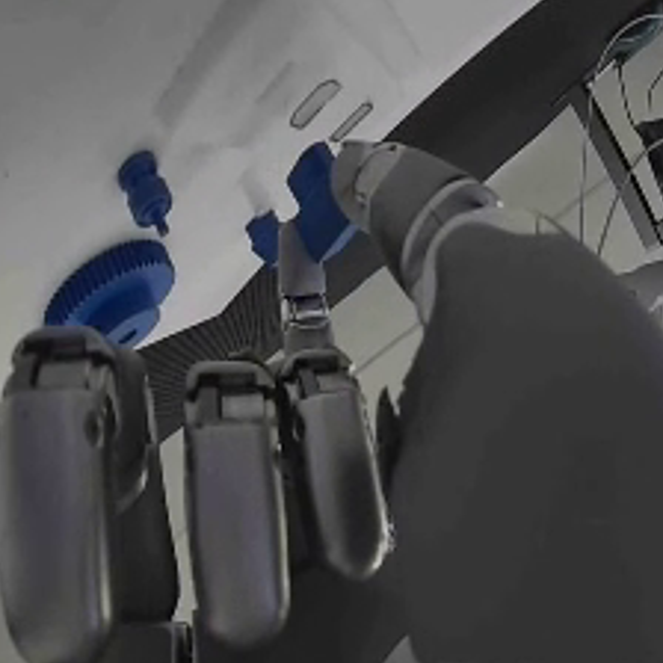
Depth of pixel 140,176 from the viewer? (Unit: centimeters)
12.3 centimeters
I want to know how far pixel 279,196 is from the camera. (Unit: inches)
9.1 inches
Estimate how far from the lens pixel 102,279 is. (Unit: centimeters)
15.0 centimeters
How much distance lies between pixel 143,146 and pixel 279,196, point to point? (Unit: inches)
4.5 inches
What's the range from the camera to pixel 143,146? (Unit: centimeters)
12.1 centimeters
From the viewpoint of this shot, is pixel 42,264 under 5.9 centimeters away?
nope
